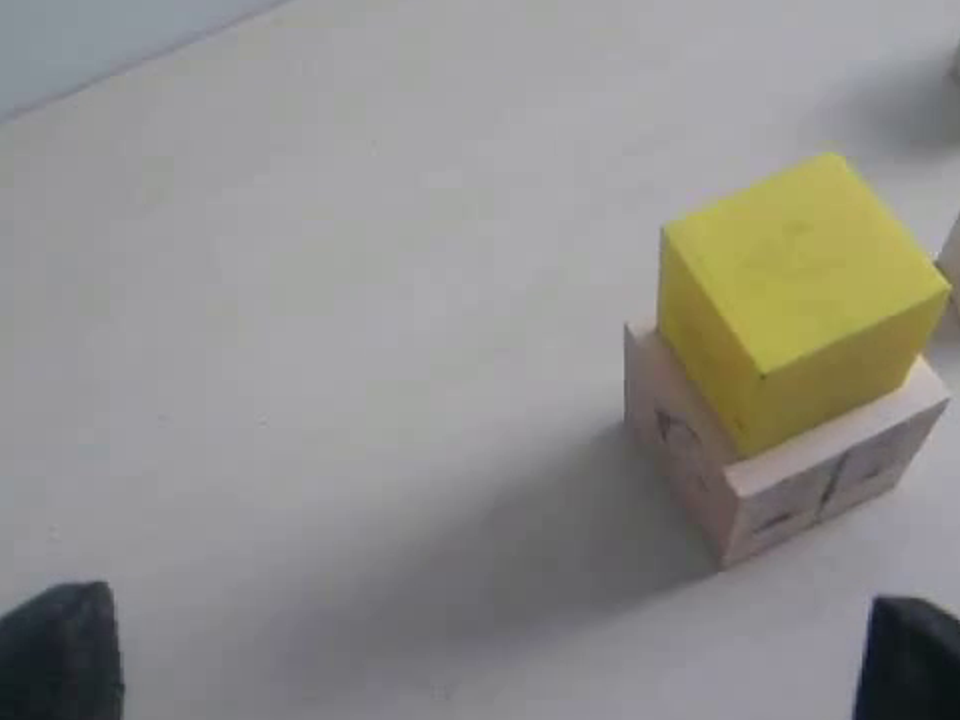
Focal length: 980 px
Gripper's leading side when heading for the yellow cube near (803, 303), camera view: right or left? right
For a grab at the centre of this view, which way would the grab be too far relative to the yellow cube near (803, 303), left or right? left
